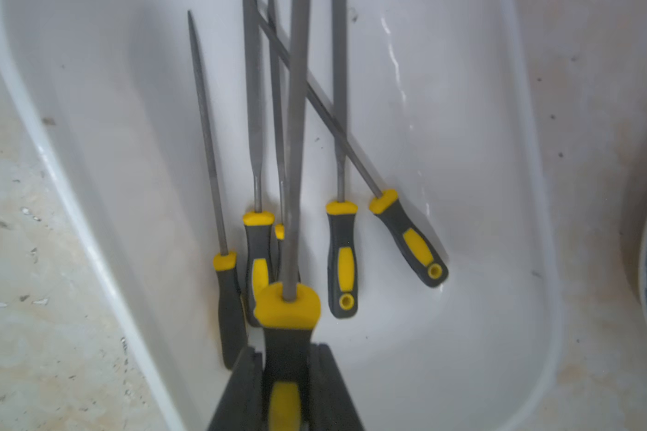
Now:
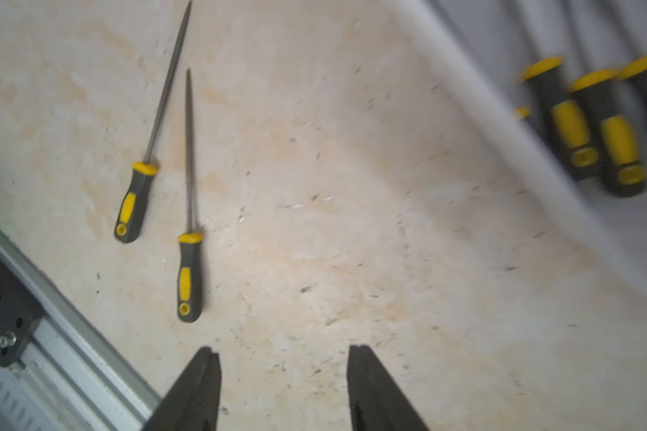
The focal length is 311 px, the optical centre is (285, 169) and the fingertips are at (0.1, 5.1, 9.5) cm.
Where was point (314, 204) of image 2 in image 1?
[21, 306]
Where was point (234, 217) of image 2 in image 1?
out of view
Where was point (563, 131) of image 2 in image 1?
[254, 284]
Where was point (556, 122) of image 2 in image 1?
[252, 275]
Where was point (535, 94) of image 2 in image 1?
[247, 241]
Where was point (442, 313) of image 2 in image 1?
[154, 427]
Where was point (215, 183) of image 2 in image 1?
out of view
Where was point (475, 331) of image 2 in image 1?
out of view
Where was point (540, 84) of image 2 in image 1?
[250, 234]
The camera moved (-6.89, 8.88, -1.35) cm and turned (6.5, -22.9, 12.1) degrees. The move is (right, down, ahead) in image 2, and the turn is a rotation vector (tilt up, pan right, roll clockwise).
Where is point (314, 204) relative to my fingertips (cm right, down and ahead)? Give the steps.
Same point in image 1: (21, 306)
Lens distortion: small
Without the rotation = (21, 306) rotated by (-6.5, 22.9, -12.1) degrees = (209, 352)
Shift in y = 352 - 204 = 148 px
Pixels from centre = 352 - 169 = 183 px
Depth = (focal length * move down - pixels from centre * move ahead) / shift = (311 * 8.88 - 183 * (-1.35)) / 148 = (2761.68 - (-247.05)) / 148 = 3008.73 / 148 = 20.3 cm
Right of the camera = (x - centre x) * depth / focal length = (314 - 285) * 20.3 / 311 = 1.9 cm
Down from the camera = (y - centre y) * depth / focal length = (204 - 169) * 20.3 / 311 = 2.3 cm
From the fingertips = (right, down, depth) - fingertips = (1.9, 2.3, 20.3) - (0.1, 5.1, 9.5) = (1.8, -2.8, 10.8) cm
If I closed now, would that point be between the fingertips? no
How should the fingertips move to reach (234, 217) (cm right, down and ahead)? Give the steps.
Same point in image 1: out of view, so can't triangulate
Depth ~ 22.7 cm
Right of the camera ~ -3.7 cm
Down from the camera ~ 3.3 cm
From the fingertips = (right, down, depth) - fingertips = (-3.7, 3.3, 22.7) - (0.1, 5.1, 9.5) = (-3.8, -1.8, 13.2) cm
If I closed now, would that point be between the fingertips? no
